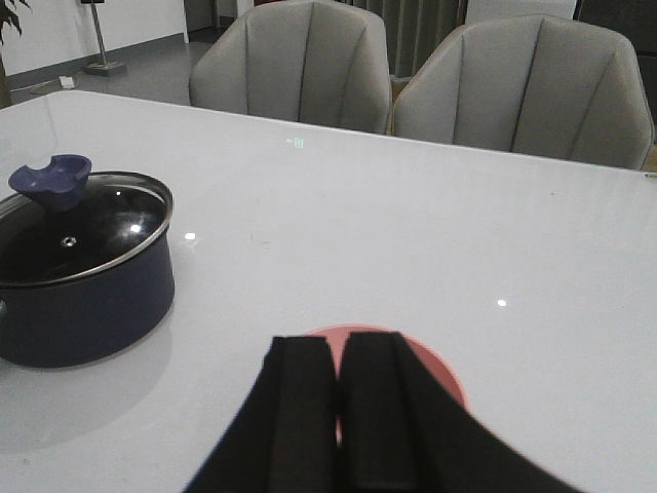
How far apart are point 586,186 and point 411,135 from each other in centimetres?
41.9

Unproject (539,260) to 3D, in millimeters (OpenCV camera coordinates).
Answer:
(236, 28, 562)

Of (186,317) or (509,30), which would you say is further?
(509,30)

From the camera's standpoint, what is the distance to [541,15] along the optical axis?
41.43 inches

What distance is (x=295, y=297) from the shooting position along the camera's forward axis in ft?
1.632

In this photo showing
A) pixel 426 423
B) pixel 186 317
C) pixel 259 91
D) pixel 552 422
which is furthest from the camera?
pixel 259 91

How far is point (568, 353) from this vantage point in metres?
0.440

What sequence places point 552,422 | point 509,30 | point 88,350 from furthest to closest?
point 509,30 → point 88,350 → point 552,422

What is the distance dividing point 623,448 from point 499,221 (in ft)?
1.057

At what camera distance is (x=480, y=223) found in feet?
2.065

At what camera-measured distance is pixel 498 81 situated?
1.063m

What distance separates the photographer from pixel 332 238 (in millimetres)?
593

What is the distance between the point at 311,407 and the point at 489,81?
109.5 centimetres

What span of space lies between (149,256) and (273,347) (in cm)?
32.4

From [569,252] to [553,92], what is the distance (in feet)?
1.860

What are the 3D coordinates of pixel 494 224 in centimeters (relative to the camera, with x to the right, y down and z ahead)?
(20.9, -1.3, 62.7)

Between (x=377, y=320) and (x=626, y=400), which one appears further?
(x=377, y=320)

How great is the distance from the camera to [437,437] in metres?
0.075

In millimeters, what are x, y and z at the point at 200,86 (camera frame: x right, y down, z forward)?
(-290, -343, 1178)

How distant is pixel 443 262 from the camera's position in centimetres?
55.5

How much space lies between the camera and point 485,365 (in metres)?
0.426

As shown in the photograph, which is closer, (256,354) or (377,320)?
(256,354)

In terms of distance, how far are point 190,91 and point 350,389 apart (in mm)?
1200
